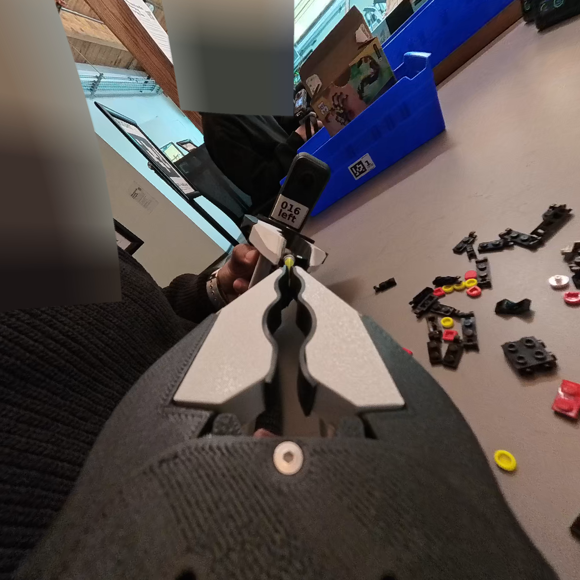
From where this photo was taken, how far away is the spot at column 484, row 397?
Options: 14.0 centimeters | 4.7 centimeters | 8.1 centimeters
14.0 centimeters
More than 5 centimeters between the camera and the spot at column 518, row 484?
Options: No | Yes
Yes
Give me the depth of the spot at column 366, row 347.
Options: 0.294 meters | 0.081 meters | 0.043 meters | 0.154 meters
0.081 meters
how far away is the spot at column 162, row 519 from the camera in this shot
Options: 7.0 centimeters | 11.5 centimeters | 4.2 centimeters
4.2 centimeters
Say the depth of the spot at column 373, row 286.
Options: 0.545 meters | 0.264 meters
0.264 meters
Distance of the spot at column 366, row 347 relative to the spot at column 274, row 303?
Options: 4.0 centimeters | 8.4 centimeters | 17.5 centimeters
4.0 centimeters
